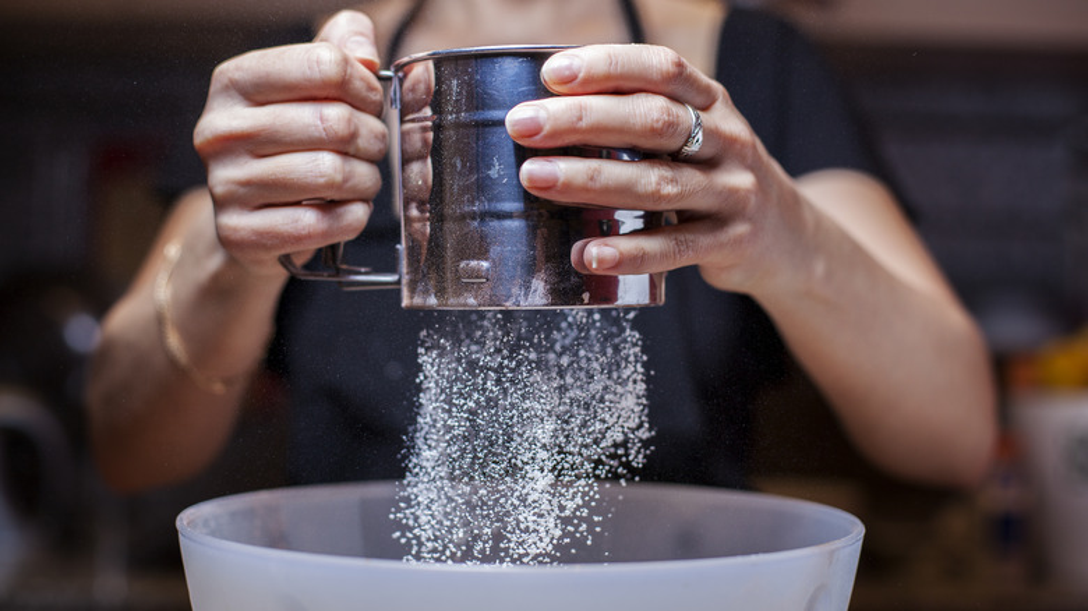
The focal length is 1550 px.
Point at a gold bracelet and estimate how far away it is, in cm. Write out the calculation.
Pixel: (172, 329)
Opposite edges: (162, 251), (212, 394)
Size in the image = √((212 − 162)² + (394 − 251)²) = 151 px
Real size ≈ 6.3 cm
Distance = focal length × real size ÷ size in the image = 1550 × 6.3 ÷ 151 = 64.7 cm
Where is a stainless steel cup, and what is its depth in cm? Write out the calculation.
Pixel: (484, 197)
Opposite edges: (395, 63), (560, 306)
Size in the image = √((560 − 395)² + (306 − 63)²) = 294 px
Real size ≈ 10.1 cm
Distance = focal length × real size ÷ size in the image = 1550 × 10.1 ÷ 294 = 53.2 cm
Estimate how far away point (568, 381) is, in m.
0.59
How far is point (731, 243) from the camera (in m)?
0.59
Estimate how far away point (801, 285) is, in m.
0.65
